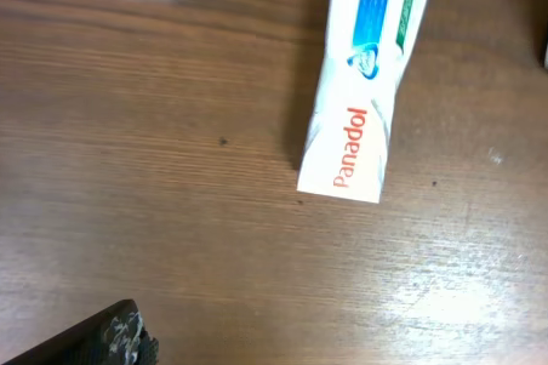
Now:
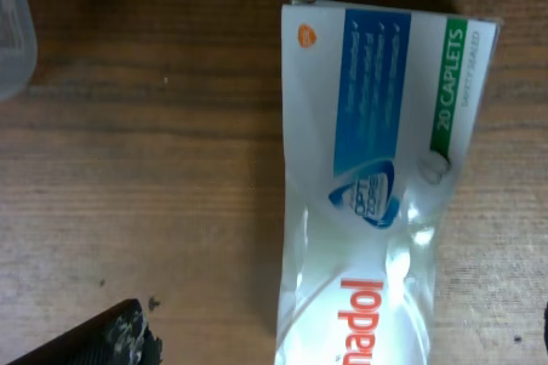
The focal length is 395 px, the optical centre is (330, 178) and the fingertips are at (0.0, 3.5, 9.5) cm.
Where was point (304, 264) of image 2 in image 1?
[328, 98]
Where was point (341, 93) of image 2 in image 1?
[358, 9]
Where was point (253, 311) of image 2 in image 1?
[284, 151]
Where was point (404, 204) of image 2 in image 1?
[381, 68]
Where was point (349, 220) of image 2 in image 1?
[354, 73]
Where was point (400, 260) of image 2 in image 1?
[377, 100]
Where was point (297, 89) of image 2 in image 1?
[339, 4]
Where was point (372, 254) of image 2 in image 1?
[363, 93]
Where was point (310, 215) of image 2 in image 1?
[336, 69]
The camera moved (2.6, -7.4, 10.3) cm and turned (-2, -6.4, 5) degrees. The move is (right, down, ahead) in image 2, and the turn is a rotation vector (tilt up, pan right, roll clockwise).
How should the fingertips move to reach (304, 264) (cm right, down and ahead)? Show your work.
Match in image 1: (328, 98)
Lens distortion: small
With the camera's turn undone = (328, 98) rotated by (2, 6.4, -5) degrees = (365, 82)
Parallax in y = 82 - 264 = -182 px
Pixels from centre = 82 - 178 = -96 px
Depth = (focal length * move down - pixels from centre * move ahead) / parallax = (395 * (-7.4) - (-96) * 10.3) / (-182) = (-2923 - (-988.8)) / (-182) = -1934.2 / (-182) = 10.6 cm
Right of the camera = (x - centre x) * depth / focal length = (304 - 330) * 10.6 / 395 = -0.7 cm
Down from the camera = (y - centre y) * depth / focal length = (264 - 178) * 10.6 / 395 = 2.3 cm
From the fingertips = (right, down, depth) - fingertips = (-0.7, 2.3, 10.6) - (0.0, 3.5, 9.5) = (-0.7, -1.2, 1.1) cm
Between the fingers? maybe
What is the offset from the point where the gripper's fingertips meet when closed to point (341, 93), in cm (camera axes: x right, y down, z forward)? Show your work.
Match in image 1: (358, 9)
Lens distortion: small
With the camera's turn undone = (358, 9) rotated by (2, 6.4, -5) degrees = (388, -14)
Parallax in y = -14 - 93 = -107 px
Pixels from centre = -14 - 178 = -192 px
Depth = (focal length * move down - pixels from centre * move ahead) / parallax = (395 * (-7.4) - (-192) * 10.3) / (-107) = (-2923 - (-1977.6)) / (-107) = -945.4 / (-107) = 8.8 cm
Right of the camera = (x - centre x) * depth / focal length = (341 - 330) * 8.8 / 395 = 0.2 cm
Down from the camera = (y - centre y) * depth / focal length = (93 - 178) * 8.8 / 395 = -1.9 cm
From the fingertips = (right, down, depth) - fingertips = (0.2, -1.9, 8.8) - (0.0, 3.5, 9.5) = (0.2, -5.4, -0.7) cm
Between the fingers? no
